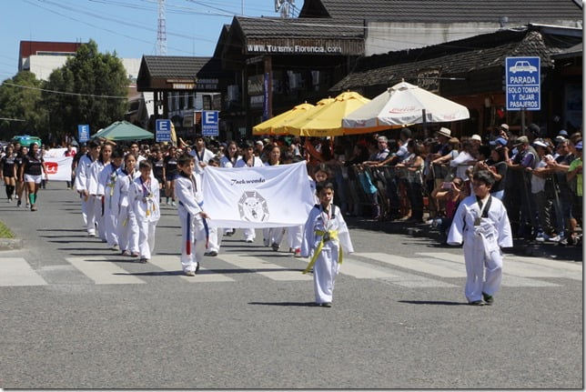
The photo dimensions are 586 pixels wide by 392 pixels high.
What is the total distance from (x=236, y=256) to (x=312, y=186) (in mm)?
1729

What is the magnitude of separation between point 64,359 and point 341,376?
2201mm

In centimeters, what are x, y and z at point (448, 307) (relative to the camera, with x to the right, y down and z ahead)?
(162, 117, 1117)

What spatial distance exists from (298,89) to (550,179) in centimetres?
2995

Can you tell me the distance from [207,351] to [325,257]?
3246mm

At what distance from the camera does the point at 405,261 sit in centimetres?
1612

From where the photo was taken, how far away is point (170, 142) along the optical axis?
157 feet

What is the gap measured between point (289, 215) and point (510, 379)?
9.46 metres

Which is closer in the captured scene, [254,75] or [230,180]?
[230,180]

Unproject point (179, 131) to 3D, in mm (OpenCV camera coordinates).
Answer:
(-7290, -4158, 69000)

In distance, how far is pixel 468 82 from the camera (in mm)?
29328

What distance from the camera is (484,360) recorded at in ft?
26.9

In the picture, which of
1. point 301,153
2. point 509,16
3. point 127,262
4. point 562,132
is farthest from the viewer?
point 509,16

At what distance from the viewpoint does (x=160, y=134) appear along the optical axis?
48906mm

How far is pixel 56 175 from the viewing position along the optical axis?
1668 inches

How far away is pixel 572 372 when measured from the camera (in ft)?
25.4

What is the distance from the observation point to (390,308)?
11.0 m

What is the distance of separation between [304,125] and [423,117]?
4.61 meters

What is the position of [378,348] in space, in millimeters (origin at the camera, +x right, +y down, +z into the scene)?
(700, 1245, 8734)

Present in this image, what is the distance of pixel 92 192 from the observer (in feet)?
65.6

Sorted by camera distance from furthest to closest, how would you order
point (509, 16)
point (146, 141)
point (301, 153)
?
point (146, 141), point (509, 16), point (301, 153)

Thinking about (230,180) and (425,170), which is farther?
(425,170)

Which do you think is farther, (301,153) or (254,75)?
(254,75)
